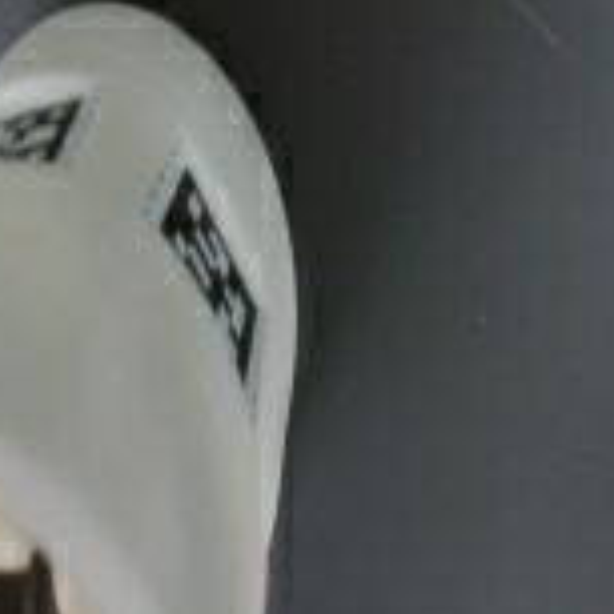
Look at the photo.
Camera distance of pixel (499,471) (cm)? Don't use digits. Eighteen centimetres
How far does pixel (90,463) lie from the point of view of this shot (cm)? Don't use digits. Seven centimetres
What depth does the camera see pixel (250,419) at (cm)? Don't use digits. Ten centimetres
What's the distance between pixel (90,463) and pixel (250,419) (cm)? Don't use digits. Four centimetres
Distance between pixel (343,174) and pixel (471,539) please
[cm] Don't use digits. Seven centimetres
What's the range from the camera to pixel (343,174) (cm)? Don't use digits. Sixteen centimetres
